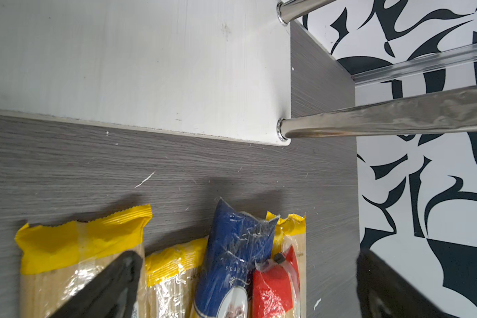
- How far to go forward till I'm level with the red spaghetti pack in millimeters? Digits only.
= 86
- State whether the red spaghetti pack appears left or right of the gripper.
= right
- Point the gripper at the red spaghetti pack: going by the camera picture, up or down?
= down
